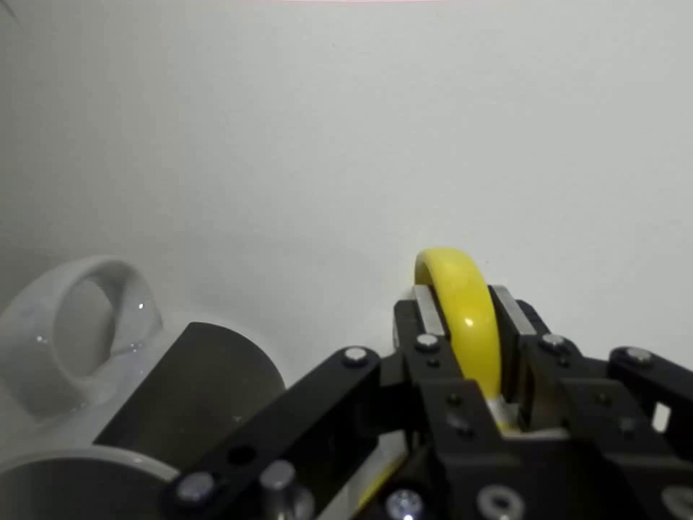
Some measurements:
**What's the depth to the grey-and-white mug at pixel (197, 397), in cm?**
16.4 centimetres

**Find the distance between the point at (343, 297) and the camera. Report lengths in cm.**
22.2 centimetres

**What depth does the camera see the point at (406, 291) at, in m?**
0.222 metres

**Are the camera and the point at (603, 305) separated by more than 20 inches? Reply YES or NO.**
NO

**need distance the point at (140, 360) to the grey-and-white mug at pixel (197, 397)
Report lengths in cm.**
2.9 centimetres

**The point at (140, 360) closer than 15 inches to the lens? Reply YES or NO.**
YES

